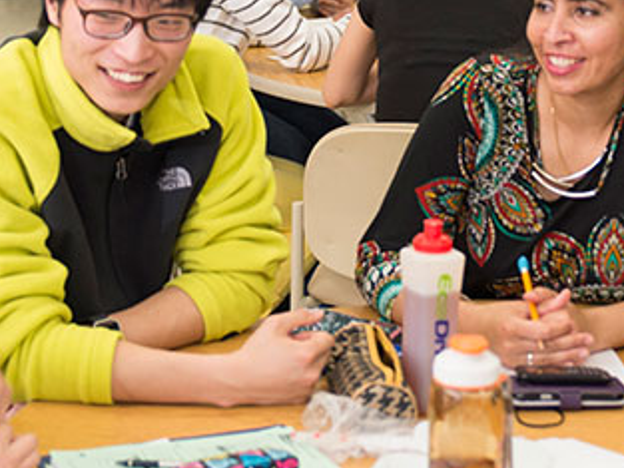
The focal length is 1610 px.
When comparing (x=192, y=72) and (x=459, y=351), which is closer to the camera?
(x=459, y=351)

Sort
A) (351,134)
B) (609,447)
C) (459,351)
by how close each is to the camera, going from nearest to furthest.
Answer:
1. (459,351)
2. (609,447)
3. (351,134)

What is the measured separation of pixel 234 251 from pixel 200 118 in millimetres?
191

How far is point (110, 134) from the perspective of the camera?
6.91ft

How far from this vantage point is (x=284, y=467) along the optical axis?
168 centimetres

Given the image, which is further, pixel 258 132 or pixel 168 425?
pixel 258 132

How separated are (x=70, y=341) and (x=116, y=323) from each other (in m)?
0.19

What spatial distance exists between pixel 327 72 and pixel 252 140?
147cm

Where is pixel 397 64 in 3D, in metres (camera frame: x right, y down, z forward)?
(0.19, -0.37, 3.53)

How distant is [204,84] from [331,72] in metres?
1.46

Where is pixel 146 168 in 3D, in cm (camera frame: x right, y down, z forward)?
(-23, -9, 223)

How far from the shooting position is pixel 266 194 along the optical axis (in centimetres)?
234

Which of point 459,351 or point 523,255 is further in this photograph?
point 523,255

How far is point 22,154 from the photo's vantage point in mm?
2045

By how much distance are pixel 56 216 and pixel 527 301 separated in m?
0.61

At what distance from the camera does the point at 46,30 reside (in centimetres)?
220

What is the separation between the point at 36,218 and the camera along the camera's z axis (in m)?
2.05

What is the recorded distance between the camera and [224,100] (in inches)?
90.3

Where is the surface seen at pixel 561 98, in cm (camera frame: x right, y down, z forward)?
(36, -20, 231)

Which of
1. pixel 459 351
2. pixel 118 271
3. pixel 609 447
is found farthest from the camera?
pixel 118 271

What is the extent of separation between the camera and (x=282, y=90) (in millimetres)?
3790

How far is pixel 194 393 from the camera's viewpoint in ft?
6.33

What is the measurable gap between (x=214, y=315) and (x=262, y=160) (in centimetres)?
28
